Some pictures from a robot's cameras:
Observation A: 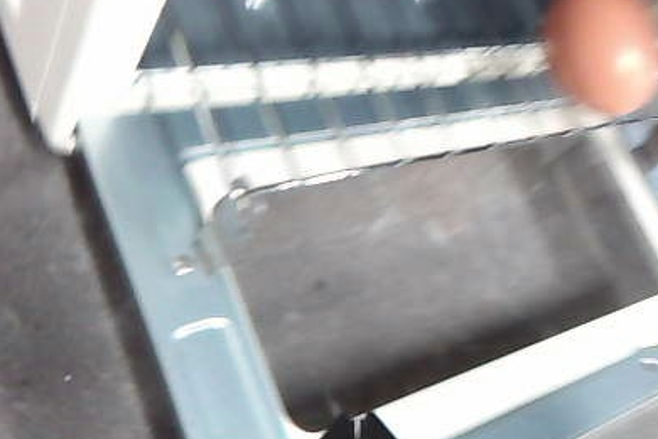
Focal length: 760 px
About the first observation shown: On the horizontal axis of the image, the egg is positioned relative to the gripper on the right.
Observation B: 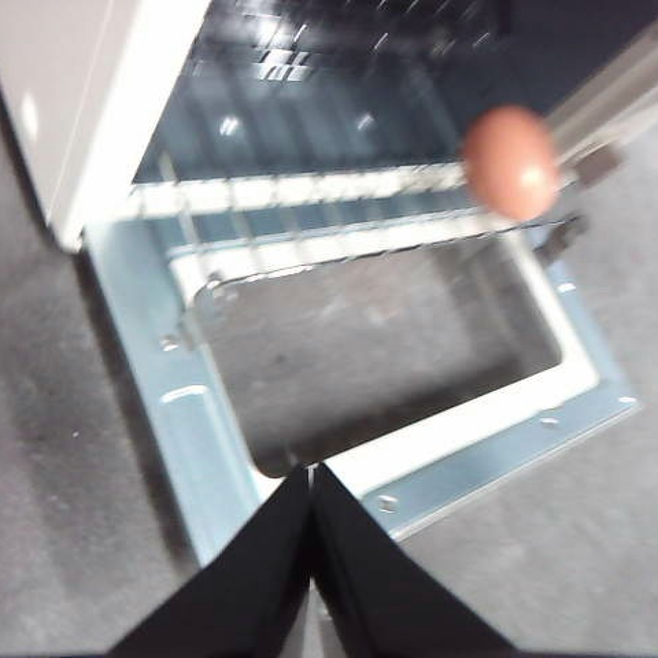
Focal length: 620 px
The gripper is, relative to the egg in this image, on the left.
